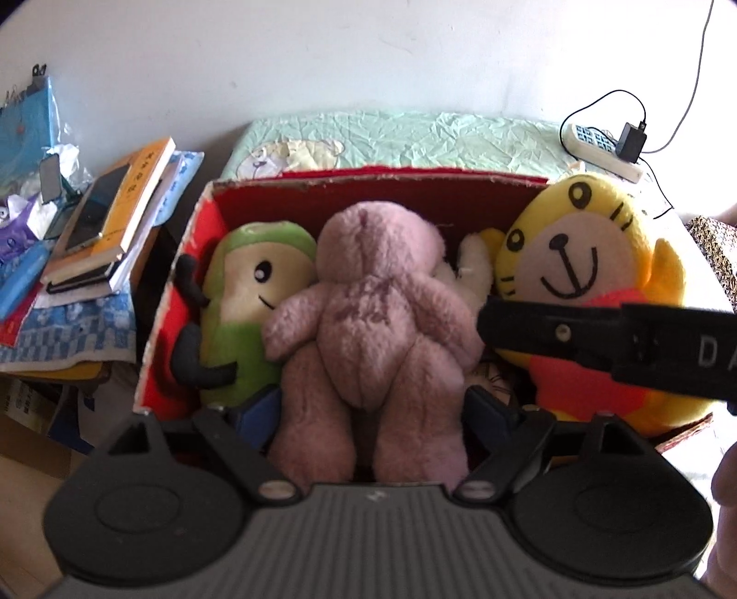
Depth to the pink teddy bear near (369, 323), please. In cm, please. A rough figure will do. About 14 centimetres.
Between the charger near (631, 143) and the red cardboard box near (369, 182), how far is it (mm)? That's roughly 524 millimetres.
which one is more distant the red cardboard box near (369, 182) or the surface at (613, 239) Looks like the red cardboard box near (369, 182).
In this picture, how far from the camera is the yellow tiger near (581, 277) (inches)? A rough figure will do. Depth: 6 inches.
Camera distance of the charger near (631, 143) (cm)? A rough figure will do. It's roughly 42 centimetres from the lens.
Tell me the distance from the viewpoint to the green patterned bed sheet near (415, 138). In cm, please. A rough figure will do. Close to 48 centimetres.
